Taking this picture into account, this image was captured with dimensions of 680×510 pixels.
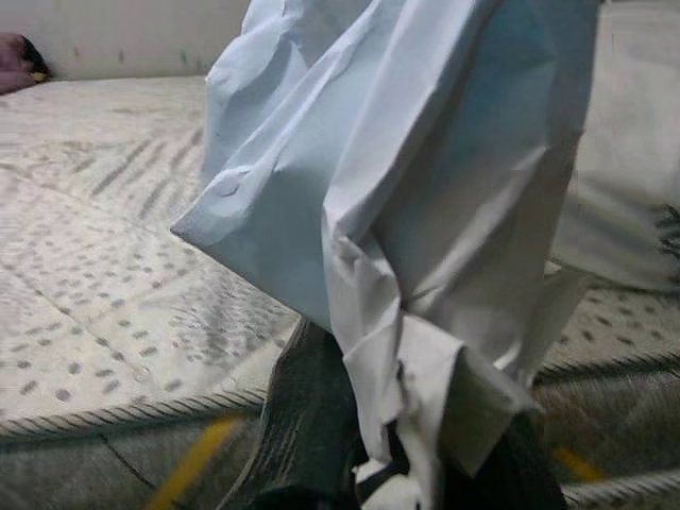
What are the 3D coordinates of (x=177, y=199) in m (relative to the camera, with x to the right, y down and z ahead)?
(-0.164, -0.053, 0.438)

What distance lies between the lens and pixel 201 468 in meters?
0.205

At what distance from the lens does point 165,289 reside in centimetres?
29.3

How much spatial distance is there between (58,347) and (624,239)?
34.0cm

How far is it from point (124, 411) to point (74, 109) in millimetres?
891

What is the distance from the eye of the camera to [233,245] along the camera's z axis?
0.073 meters

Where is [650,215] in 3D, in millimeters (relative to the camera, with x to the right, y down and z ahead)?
(181, -21, 253)

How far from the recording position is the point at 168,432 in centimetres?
20.5

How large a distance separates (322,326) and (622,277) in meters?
0.279

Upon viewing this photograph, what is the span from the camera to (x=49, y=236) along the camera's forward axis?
0.372 meters

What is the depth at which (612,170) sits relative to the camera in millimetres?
253

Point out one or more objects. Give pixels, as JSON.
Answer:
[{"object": "crumpled paper", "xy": [426, 202]}]

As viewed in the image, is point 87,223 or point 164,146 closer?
point 87,223

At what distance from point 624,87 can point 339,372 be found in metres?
0.284

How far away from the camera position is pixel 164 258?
0.330 m

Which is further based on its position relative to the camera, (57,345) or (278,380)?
(57,345)

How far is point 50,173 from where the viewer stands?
1.732 ft

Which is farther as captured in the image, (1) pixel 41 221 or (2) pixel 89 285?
(1) pixel 41 221
